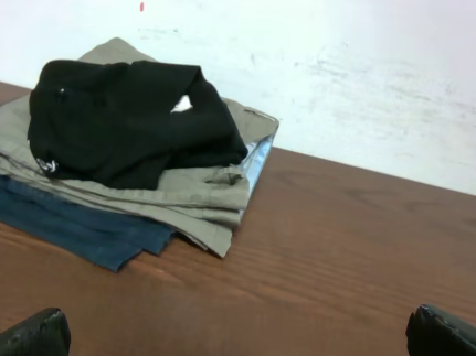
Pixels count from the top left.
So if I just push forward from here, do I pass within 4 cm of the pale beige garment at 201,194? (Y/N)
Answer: N.
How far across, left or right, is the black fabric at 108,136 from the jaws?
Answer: 12.2 cm to the left.
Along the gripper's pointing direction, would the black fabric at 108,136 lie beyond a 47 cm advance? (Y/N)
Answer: N.
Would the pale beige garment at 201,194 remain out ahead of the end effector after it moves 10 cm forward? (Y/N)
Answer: Y.
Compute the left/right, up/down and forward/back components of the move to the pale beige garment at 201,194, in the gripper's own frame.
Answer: 3.6 cm to the left, 7.2 cm down and 23.3 cm forward.
